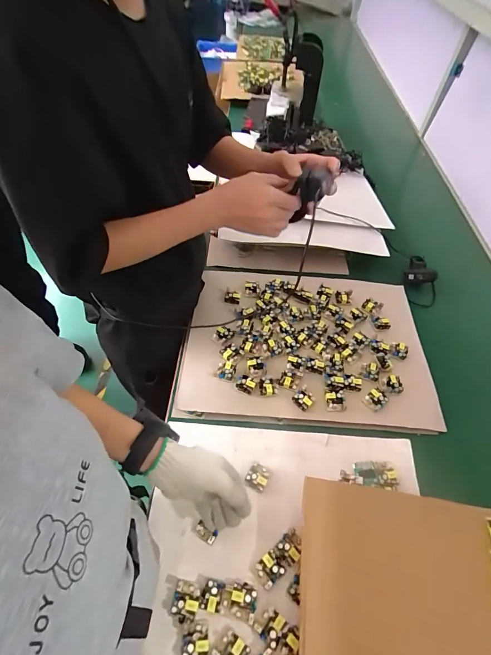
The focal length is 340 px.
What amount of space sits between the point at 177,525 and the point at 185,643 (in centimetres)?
12.8

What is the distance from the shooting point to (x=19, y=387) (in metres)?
0.24

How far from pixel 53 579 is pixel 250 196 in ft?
1.40

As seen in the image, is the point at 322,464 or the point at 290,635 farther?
the point at 322,464

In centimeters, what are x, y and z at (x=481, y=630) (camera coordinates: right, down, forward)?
(30.0, 38.5, 43.0)

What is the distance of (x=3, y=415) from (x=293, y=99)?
139.8cm

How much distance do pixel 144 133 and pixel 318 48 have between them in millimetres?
922

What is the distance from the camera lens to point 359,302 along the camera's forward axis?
0.75 metres

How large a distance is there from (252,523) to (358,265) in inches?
25.34

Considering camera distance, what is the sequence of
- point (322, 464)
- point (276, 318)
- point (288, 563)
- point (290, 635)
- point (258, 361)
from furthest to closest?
point (276, 318), point (258, 361), point (322, 464), point (288, 563), point (290, 635)

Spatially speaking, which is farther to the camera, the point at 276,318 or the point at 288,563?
the point at 276,318

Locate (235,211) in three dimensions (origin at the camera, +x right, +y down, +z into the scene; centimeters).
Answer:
(-1.4, -15.7, 46.0)

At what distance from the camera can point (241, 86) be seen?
1502 mm

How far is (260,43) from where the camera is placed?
188.6 centimetres

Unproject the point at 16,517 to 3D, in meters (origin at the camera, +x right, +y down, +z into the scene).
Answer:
(-0.142, 0.118, 0.210)

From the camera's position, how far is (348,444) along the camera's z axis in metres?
0.58

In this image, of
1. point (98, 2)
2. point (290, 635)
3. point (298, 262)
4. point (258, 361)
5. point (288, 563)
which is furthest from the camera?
point (298, 262)

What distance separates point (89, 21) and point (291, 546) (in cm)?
67.2

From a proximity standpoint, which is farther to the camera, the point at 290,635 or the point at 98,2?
the point at 290,635

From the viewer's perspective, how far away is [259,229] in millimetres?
484

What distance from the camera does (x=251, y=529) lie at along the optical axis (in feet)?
1.62

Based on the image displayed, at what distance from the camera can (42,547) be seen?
0.22m

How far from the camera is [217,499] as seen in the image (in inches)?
18.40
